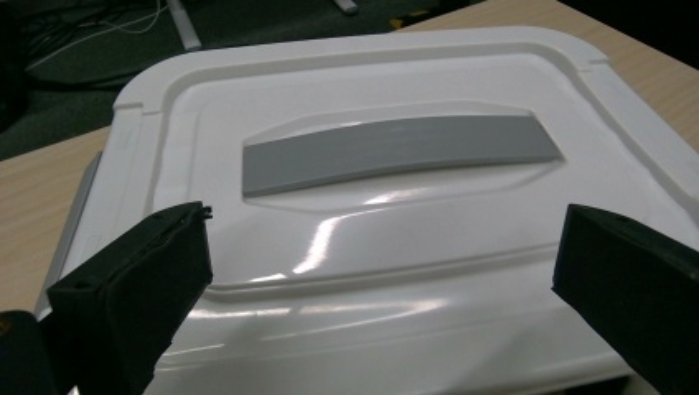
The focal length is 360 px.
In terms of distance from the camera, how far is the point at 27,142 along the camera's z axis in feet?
3.890

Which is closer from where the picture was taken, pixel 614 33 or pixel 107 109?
pixel 614 33

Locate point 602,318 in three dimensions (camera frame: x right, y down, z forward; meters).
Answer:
(0.057, 0.027, 0.080)

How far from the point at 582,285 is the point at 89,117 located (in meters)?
1.555

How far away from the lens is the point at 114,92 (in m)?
1.340

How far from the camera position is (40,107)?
127.8 cm

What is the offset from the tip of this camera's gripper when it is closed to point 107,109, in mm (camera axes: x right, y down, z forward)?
(-885, -329, 1173)

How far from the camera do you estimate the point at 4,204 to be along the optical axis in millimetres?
288

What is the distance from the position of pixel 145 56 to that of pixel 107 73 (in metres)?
0.162

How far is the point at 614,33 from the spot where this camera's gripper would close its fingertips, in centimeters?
51.1

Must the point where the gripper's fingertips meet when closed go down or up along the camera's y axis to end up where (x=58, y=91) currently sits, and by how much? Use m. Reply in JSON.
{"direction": "up", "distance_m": 0.409}

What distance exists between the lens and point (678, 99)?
370mm

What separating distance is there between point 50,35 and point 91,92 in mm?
508

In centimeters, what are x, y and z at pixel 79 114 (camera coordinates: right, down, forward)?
(-96.2, -29.8, 126.5)

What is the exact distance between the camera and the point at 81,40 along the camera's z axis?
154.7 centimetres

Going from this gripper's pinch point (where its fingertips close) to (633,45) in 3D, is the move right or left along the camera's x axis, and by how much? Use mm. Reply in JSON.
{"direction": "right", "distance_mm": 334}

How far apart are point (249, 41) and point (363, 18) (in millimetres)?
546

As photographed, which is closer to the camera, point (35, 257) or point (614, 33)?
point (35, 257)

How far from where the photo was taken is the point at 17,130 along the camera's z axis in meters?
1.212

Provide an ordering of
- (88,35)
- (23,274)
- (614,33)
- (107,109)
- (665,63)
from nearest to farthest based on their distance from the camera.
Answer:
(23,274) → (665,63) → (614,33) → (107,109) → (88,35)

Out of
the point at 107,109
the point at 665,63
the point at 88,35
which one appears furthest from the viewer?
the point at 88,35

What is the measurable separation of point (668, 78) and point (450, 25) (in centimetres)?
24.7

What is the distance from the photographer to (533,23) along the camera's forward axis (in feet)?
1.512

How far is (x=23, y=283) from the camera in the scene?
0.814ft

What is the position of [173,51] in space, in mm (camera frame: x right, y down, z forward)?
(-746, -621, 1509)

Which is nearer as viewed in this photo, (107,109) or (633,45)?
(633,45)

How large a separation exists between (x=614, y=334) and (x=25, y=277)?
0.337 metres
